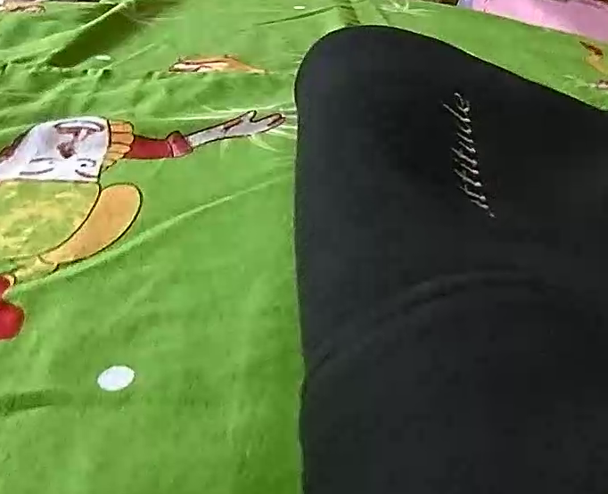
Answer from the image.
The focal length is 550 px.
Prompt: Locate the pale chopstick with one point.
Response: not in frame

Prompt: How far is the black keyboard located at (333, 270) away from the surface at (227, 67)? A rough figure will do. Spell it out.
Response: no black keyboard in view

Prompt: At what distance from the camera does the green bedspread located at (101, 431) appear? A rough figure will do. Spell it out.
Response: thirteen centimetres

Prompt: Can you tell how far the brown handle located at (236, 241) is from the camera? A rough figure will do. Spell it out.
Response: brown handle not found

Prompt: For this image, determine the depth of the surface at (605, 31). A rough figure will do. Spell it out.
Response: one hundred five centimetres

